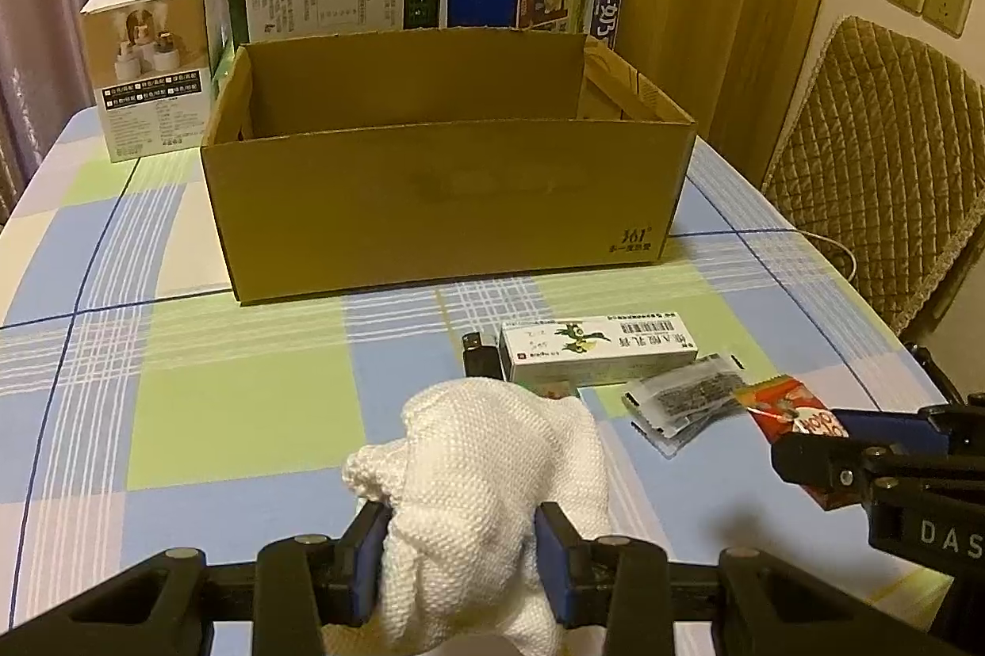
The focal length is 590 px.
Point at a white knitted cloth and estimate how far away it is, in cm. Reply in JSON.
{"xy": [488, 493], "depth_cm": 13.3}
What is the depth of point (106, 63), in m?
0.464
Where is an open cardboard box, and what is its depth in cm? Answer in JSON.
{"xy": [442, 184], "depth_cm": 37.3}
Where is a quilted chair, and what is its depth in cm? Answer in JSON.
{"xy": [901, 160], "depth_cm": 71.3}
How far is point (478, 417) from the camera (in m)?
0.148
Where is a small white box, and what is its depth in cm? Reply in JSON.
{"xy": [151, 70], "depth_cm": 48.8}
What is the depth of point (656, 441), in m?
0.348
